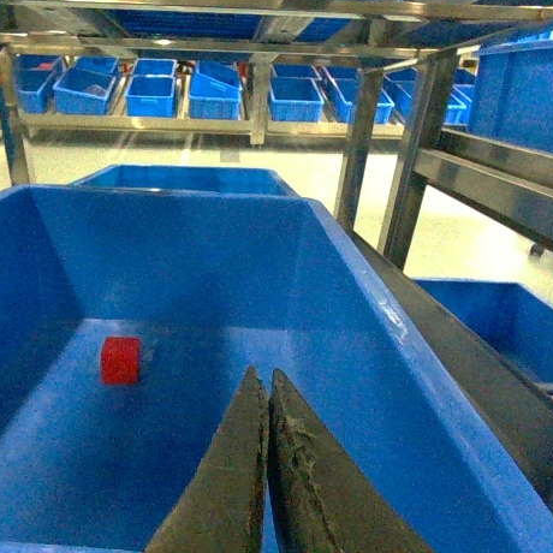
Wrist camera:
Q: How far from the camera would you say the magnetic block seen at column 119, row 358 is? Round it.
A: It's about 0.47 meters away.
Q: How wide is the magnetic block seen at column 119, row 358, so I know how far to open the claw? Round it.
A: 0.04 meters, roughly.
